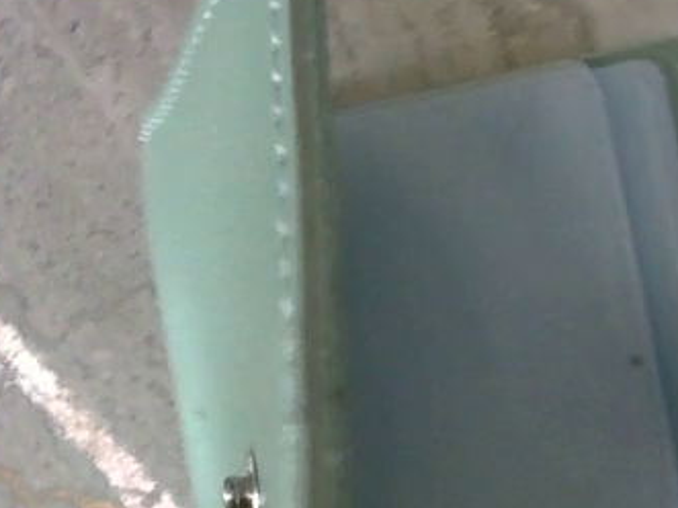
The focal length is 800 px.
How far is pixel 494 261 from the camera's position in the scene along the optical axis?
0.414 ft

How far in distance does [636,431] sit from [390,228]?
0.05m

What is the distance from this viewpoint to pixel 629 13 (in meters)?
0.13

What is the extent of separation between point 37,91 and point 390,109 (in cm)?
6.2

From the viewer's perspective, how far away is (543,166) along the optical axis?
126 millimetres

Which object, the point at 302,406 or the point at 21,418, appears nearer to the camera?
the point at 302,406

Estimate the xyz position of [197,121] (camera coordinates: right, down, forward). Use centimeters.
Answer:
(-1.9, -1.8, 10.5)

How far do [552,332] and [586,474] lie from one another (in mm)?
21

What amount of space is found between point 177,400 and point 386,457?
3.5cm

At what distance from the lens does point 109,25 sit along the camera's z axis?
13.7cm

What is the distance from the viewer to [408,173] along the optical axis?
12.9 centimetres

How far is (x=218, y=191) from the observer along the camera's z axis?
0.318 feet

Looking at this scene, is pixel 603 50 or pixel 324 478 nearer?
pixel 324 478

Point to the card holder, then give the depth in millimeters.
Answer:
(492, 330), 126 millimeters

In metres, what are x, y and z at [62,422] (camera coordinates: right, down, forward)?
(-0.047, 0.029, 0.133)

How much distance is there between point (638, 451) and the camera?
122 millimetres

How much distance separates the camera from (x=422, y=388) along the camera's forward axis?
0.13m

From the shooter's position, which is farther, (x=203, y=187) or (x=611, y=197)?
(x=611, y=197)
